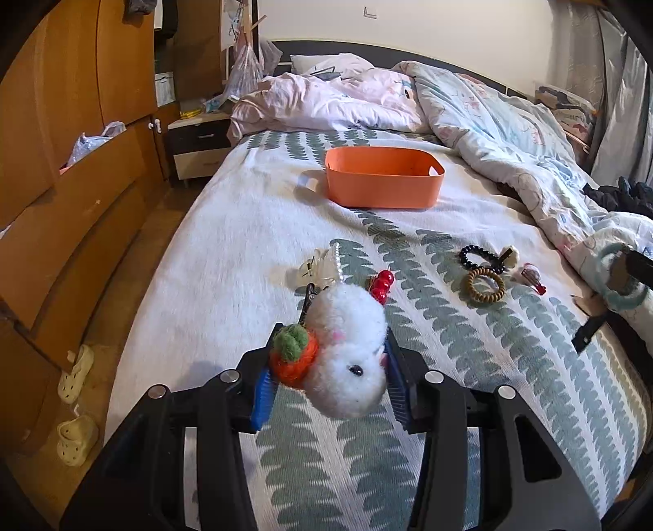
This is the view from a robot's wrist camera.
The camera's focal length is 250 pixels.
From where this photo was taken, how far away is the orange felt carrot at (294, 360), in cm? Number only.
8.2
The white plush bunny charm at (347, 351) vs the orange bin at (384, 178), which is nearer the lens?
white plush bunny charm
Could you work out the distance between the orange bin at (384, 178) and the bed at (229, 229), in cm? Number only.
23.7
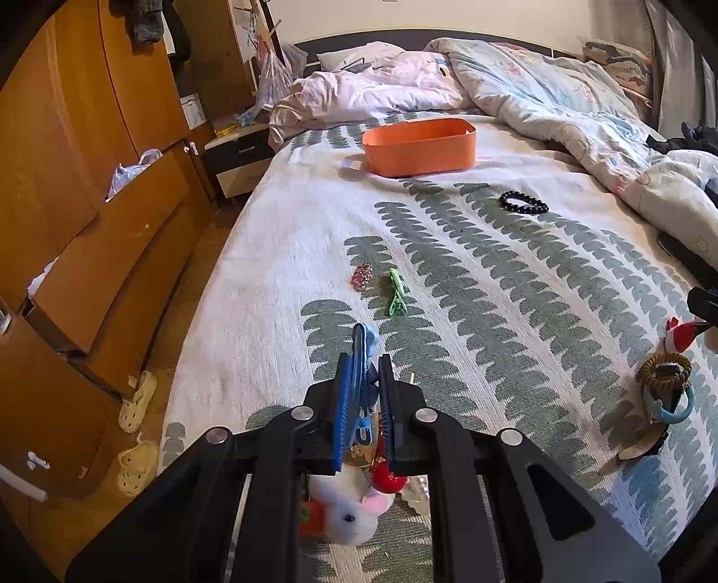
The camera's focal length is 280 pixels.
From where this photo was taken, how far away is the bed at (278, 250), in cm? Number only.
32.8
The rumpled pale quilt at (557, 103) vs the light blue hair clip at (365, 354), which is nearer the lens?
light blue hair clip
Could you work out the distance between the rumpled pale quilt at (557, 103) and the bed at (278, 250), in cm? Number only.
131.4
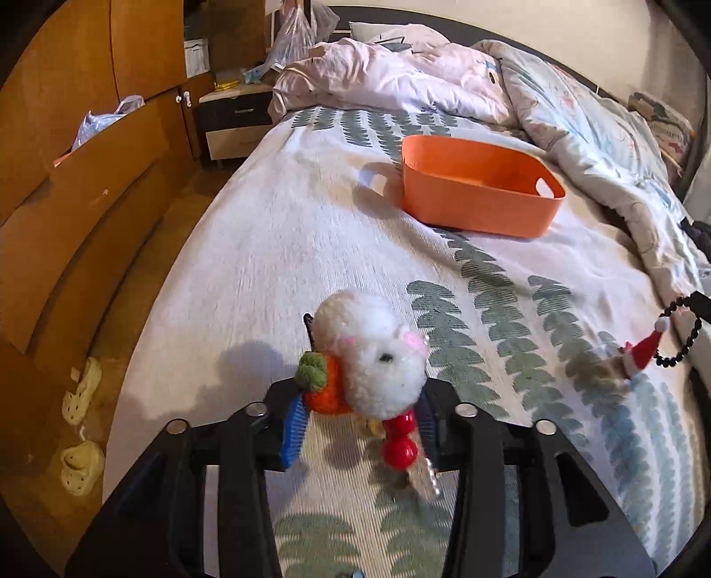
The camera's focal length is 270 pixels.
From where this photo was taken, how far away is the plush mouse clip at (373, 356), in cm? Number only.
8.8
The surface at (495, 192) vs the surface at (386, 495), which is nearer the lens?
surface at (386, 495)
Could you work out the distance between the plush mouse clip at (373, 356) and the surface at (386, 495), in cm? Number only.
10.9
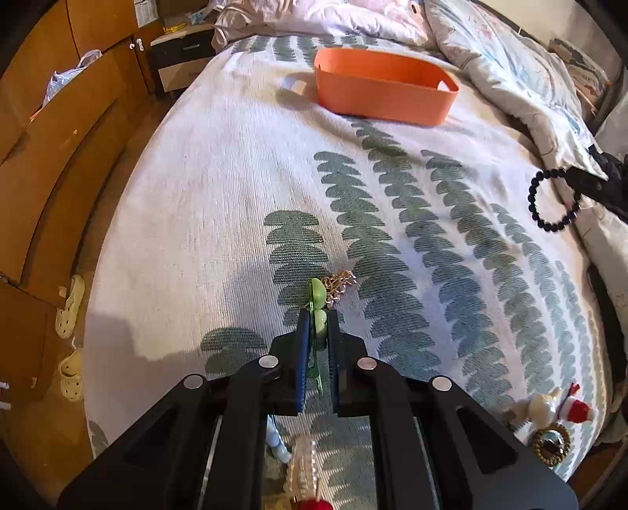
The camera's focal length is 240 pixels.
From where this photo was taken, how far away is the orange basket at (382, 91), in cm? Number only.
23.7
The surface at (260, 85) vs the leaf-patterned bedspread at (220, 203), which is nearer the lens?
leaf-patterned bedspread at (220, 203)
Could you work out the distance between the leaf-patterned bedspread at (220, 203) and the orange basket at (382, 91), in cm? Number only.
22.8
